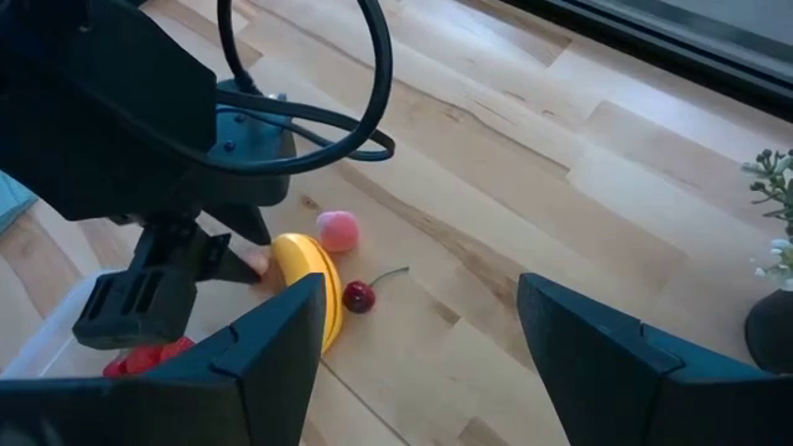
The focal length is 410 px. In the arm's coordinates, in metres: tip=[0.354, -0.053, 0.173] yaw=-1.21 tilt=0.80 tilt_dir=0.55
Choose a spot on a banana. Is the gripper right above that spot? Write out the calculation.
Banana: at (301, 258)
Going straight down, the gripper lands at: (462, 359)
Error right in the picture ~ -0.108 m
Error up in the picture ~ 0.068 m
Picture right, in the arm's axes = (cos(yaw), sin(yaw)) = (cos(-1.21), sin(-1.21)) = (0.353, -0.936)
Picture up, in the arm's axes = (-sin(yaw), cos(yaw)) = (0.936, 0.353)
Move = error right * picture right + error up * picture up = -0.108 * (0.353, -0.936) + 0.068 * (0.936, 0.353) = (0.026, 0.125) m
Goal = tip + move = (0.354, -0.053) + (0.026, 0.125) = (0.380, 0.072) m
Distance to move = sqrt(0.026**2 + 0.125**2) = 0.128 m
Lined up (within 0.02 m)? 0.128 >= 0.02, so no
